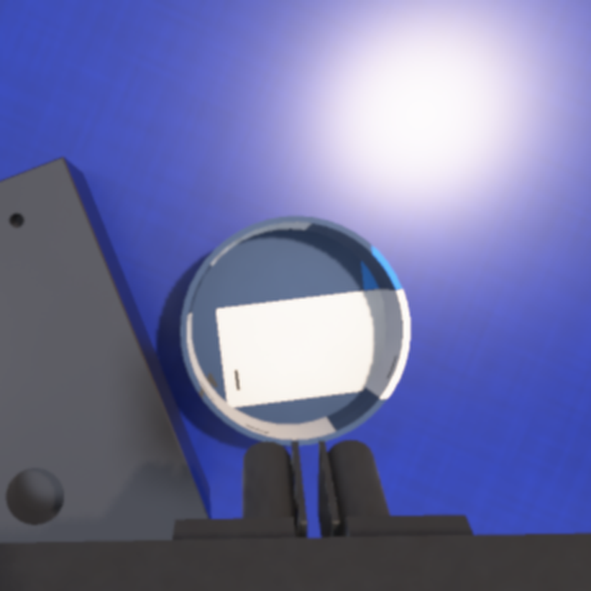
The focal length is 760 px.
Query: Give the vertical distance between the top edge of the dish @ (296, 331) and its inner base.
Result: 1.8 centimetres.
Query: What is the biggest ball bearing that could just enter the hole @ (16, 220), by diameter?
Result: 0.4 centimetres.
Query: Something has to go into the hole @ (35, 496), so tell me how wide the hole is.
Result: 1.7 centimetres.
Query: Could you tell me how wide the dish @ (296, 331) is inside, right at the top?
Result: 6.9 centimetres.
